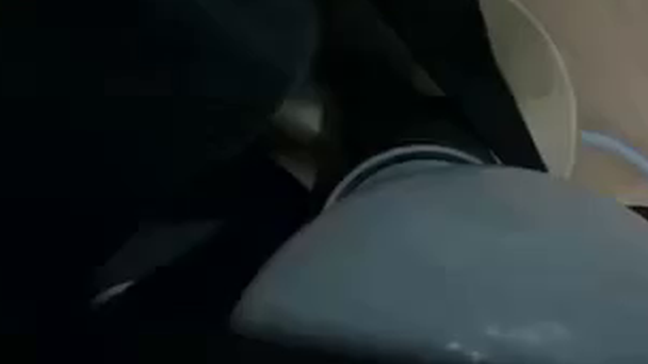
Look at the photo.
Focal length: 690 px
I'm trying to tell which is farther from the camera, the spot at pixel (646,299) or the spot at pixel (478,45). Answer in a sentence.
Measured from the camera, the farther of the spot at pixel (646,299) and the spot at pixel (478,45) is the spot at pixel (478,45).

How far back from the lens is the spot at pixel (544,301) in cm? Answer in a sentence.
Seen from the camera, the spot at pixel (544,301) lies at a depth of 5.9 centimeters.

Which sits in front relative to the camera, the spot at pixel (519,39) or the spot at pixel (478,254)? Answer in a sentence.
Comparing the spot at pixel (519,39) with the spot at pixel (478,254), the nearer to the camera is the spot at pixel (478,254).

How far off is the spot at pixel (636,294) from whoever took this picture in cm? Answer in a sentence.
Seen from the camera, the spot at pixel (636,294) lies at a depth of 6.0 centimeters.

Estimate how far the spot at pixel (429,235) lies from the spot at pixel (646,299) in the physical scene. Answer in cm. Answer in a sentence.
A string stretched from the spot at pixel (646,299) to the spot at pixel (429,235) would measure 2.0 centimeters.

The spot at pixel (478,254) from the spot at pixel (544,301), distance in cm? Answer in a sentence.
The spot at pixel (478,254) and the spot at pixel (544,301) are 0.7 centimeters apart.

